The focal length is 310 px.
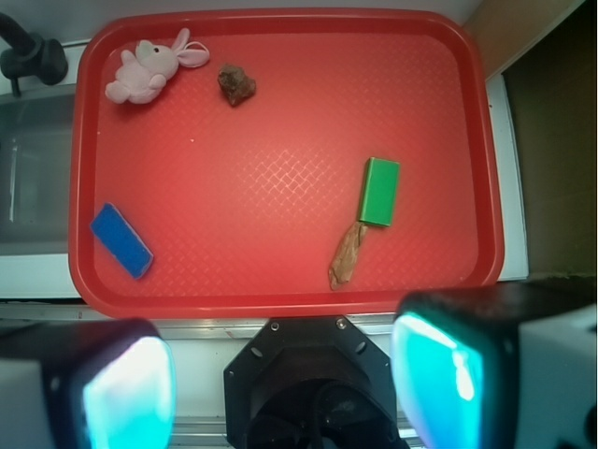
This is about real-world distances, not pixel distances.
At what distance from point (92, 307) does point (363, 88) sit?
33.5 cm

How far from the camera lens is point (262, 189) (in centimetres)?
29.8

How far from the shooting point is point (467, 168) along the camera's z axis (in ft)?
0.991

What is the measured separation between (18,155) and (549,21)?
510 millimetres

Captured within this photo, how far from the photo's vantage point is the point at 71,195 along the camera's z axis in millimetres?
281

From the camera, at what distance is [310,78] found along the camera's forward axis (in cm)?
30.7

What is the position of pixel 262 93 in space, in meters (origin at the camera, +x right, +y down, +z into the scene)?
(-0.022, -0.135, 0.305)

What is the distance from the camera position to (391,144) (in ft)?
0.994

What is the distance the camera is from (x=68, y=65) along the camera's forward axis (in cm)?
30.7

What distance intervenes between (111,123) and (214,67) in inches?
4.62

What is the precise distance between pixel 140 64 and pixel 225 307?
0.235 meters

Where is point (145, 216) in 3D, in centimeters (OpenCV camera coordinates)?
(-13.4, -1.2, 29.5)

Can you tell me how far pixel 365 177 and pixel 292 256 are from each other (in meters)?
0.102

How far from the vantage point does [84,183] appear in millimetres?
287

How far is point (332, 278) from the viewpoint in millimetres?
289

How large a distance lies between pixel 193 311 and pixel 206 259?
49mm

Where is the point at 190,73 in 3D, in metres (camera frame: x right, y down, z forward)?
(-0.095, -0.157, 0.305)

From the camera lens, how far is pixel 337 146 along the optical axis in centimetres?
30.2
